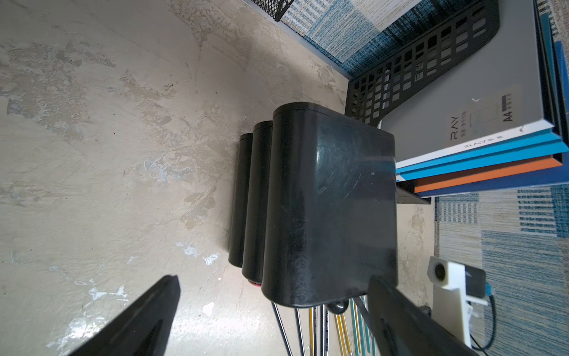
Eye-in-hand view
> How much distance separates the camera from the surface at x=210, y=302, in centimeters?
Approx. 30.9 cm
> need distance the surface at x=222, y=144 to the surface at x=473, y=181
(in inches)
Approx. 18.6 in
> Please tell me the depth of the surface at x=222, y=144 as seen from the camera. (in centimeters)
Approx. 34.5 cm
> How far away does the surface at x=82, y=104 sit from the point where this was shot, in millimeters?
Approx. 259 mm
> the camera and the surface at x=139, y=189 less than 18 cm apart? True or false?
False
